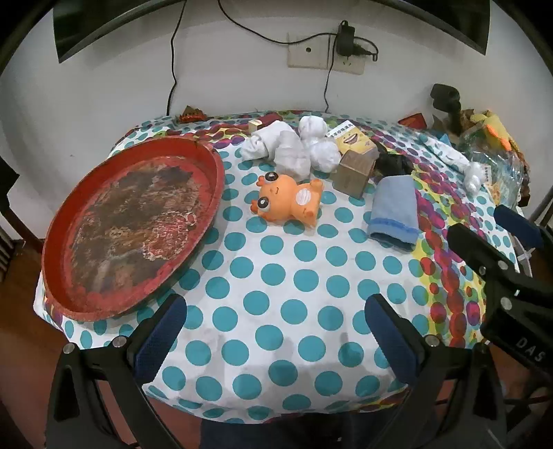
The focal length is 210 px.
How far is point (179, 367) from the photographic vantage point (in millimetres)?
156

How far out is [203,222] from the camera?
8.00 inches

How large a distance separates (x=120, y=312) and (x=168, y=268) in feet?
0.21

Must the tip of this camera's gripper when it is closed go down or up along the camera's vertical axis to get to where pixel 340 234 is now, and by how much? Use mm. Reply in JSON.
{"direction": "up", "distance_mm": 35}

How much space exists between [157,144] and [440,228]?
49.7 cm

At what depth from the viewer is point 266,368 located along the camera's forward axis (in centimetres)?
16.1

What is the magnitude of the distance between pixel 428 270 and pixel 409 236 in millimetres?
53

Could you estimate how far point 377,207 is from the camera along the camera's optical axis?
0.24 meters

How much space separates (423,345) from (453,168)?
49.3cm

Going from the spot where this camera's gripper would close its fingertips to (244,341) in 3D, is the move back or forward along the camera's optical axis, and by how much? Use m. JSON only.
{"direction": "forward", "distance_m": 0.045}

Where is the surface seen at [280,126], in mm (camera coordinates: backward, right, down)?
(-294, 7, -163)

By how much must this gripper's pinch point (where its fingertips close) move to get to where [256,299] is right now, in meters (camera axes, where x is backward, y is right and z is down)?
(-0.069, -0.018, 0.028)

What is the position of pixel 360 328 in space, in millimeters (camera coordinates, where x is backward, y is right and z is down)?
(-179, 81, 90)

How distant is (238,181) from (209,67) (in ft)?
1.02

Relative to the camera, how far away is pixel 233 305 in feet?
0.64

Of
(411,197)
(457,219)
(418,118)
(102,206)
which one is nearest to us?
(411,197)

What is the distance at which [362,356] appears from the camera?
163 millimetres

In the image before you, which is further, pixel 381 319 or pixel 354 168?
pixel 354 168

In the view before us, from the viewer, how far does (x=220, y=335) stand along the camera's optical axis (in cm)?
17.7

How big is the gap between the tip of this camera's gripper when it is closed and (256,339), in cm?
7.7

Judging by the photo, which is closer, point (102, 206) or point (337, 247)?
point (337, 247)

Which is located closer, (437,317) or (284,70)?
(437,317)

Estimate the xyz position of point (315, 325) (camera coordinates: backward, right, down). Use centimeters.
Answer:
(-18.3, 3.7, 8.5)

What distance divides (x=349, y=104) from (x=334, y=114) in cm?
4.8

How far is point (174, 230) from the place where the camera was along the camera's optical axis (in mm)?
246

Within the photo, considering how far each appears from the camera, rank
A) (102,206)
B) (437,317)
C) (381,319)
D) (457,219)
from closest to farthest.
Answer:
(381,319) < (437,317) < (457,219) < (102,206)

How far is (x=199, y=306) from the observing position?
19.3cm
